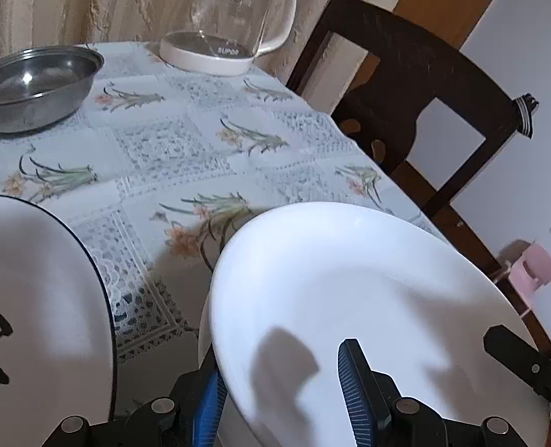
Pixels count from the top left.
Q: Depth-wise, the plain white plate @ column 359, row 286 or the surface at column 297, row 368: which comes first?
A: The surface at column 297, row 368.
Q: Check whether the distance from the camera to the dark chair @ column 410, row 72 is below 900 mm.
A: Yes.
Q: For the surface at column 120, row 364 and the surface at column 93, row 222, which is farther from the camera?
A: The surface at column 93, row 222.
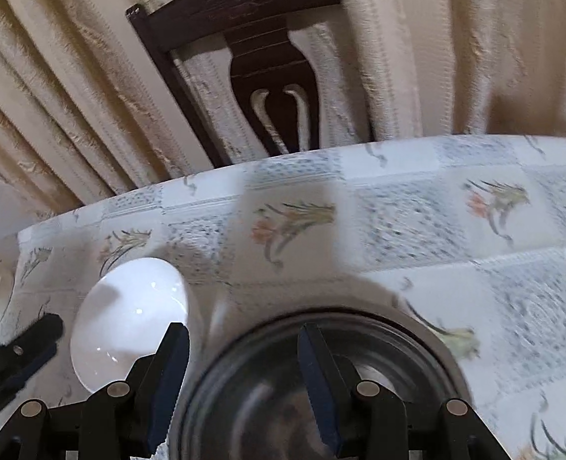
Q: Depth-wise, the dark chair @ column 258, row 63 or the steel bowl @ column 260, row 432: which comes first?
A: The steel bowl.
Q: Check whether the distance from the camera to the white bowl @ column 131, row 323 is below 360 mm.
A: Yes.
Q: For the surface at column 327, row 29 and the surface at column 20, row 374, which is farther from the camera?
A: The surface at column 327, row 29.
